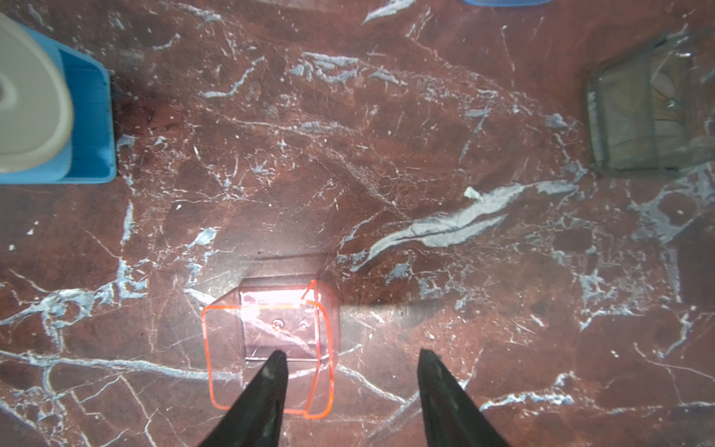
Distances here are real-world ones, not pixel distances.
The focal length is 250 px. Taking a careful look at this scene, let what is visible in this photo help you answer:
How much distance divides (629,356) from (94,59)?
338 millimetres

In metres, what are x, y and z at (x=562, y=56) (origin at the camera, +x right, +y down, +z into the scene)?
(0.108, -0.078, 0.128)

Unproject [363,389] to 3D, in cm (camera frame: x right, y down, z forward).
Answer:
(0.7, 9.7, 15.4)

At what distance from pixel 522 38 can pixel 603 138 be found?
6.4 centimetres

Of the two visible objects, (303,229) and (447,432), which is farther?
(303,229)

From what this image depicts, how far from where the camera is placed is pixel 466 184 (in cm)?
13.7

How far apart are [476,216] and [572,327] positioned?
8.5 cm

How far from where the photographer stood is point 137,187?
14.0 cm

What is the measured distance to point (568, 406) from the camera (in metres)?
0.15

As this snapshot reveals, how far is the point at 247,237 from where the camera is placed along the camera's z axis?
14.3 centimetres

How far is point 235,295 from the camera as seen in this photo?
0.15m

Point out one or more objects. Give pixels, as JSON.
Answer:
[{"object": "clear tray", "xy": [270, 341]}]

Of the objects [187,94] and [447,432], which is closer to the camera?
[447,432]

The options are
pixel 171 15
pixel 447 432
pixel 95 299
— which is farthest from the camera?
pixel 95 299

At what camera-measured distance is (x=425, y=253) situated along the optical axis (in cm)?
14.2

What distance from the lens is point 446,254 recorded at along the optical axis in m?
0.14

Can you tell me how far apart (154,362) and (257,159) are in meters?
0.13

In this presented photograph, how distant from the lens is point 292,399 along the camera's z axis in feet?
0.51
